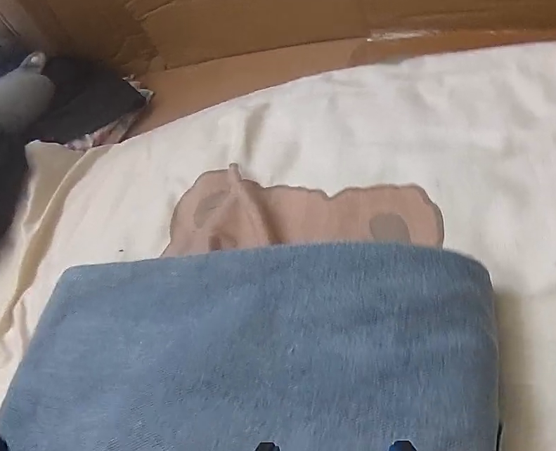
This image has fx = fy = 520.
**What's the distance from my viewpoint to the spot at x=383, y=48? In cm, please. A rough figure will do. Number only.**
44

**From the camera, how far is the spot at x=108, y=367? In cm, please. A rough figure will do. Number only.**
23

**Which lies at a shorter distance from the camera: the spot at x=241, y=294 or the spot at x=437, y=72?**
spot at x=241, y=294

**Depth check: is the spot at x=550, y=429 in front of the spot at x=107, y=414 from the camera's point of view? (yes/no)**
Yes

